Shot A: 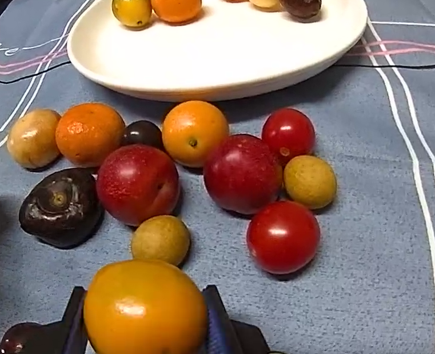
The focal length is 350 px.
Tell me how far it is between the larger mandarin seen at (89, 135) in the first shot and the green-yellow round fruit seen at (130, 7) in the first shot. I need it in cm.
Around 16.7 cm
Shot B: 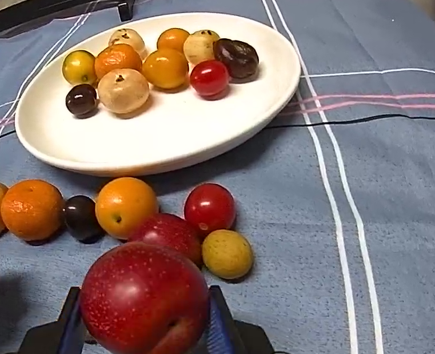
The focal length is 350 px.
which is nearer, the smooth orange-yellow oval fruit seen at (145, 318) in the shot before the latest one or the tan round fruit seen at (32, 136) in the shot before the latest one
The smooth orange-yellow oval fruit
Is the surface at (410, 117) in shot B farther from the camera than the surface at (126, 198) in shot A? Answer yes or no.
Yes
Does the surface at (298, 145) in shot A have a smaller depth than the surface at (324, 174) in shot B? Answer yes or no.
Yes
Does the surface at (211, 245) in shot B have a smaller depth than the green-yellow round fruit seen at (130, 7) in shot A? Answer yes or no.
Yes
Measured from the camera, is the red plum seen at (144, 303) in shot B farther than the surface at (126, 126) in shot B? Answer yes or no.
No
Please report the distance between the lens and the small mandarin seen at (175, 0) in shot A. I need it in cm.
Around 28.8 cm
